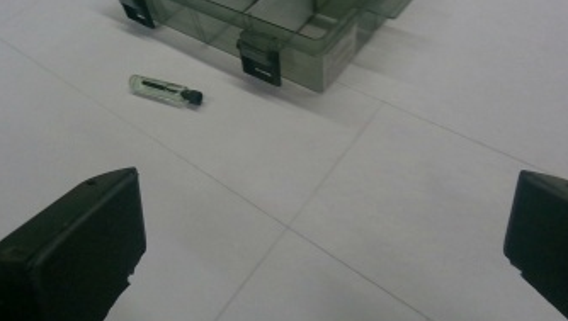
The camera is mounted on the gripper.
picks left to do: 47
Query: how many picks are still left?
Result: there are 47 picks left.
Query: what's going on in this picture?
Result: a gripper's two dark jaws are open over a white surface with thin lines on it, with a small clear vial and a see-through plastic case further back.
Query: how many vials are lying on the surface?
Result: there's just one vial.
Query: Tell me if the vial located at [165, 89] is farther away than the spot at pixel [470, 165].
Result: yes
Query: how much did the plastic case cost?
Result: i can't tell the price of the case from a photo.
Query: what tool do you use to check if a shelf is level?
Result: a spirit level
